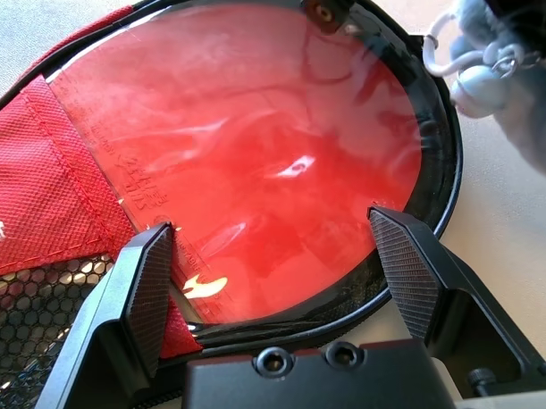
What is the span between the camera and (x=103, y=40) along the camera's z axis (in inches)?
6.25

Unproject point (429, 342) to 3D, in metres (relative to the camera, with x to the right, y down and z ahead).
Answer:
(0.041, 0.036, 0.091)

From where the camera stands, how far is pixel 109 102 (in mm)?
148

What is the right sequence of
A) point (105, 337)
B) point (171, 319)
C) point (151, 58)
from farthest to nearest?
point (151, 58), point (171, 319), point (105, 337)

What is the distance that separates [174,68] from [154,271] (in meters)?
0.10

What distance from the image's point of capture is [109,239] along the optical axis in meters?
0.13

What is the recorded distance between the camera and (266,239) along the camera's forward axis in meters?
0.14

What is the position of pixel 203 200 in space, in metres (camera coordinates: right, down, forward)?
(-0.027, -0.002, 0.138)

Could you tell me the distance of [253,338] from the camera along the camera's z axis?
4.71 inches

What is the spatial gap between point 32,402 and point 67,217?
6.1 centimetres

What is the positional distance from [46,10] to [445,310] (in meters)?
0.24

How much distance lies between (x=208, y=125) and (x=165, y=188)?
0.111 ft

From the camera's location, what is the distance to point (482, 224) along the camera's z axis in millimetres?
169

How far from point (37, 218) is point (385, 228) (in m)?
0.12

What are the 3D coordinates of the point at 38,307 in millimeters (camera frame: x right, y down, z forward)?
(-80, 35, 119)

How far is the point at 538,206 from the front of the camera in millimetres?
176

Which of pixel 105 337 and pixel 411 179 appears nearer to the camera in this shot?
pixel 105 337

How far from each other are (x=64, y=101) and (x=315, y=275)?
0.12 metres

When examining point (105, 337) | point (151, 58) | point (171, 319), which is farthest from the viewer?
point (151, 58)

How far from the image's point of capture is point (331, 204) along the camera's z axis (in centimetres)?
14.4

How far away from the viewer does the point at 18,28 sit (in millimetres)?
185

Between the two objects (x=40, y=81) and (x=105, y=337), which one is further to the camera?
(x=40, y=81)
